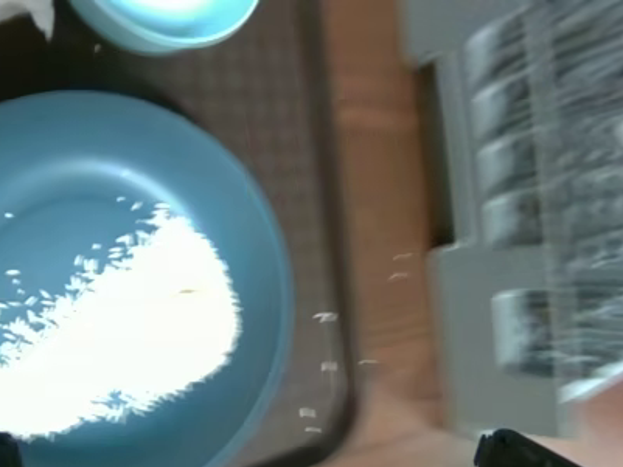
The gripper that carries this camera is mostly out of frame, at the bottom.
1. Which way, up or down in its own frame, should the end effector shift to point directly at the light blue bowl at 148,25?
You'd move up.
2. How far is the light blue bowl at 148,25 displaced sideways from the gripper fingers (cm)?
5.5 centimeters left, roughly.
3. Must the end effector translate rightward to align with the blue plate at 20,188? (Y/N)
N
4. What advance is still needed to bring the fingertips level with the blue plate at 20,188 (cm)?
Around 18.4 centimeters forward.
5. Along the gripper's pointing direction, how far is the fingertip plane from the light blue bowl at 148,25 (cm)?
Around 24.3 centimeters forward.
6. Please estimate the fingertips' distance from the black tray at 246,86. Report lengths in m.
Distance is 0.284 meters.
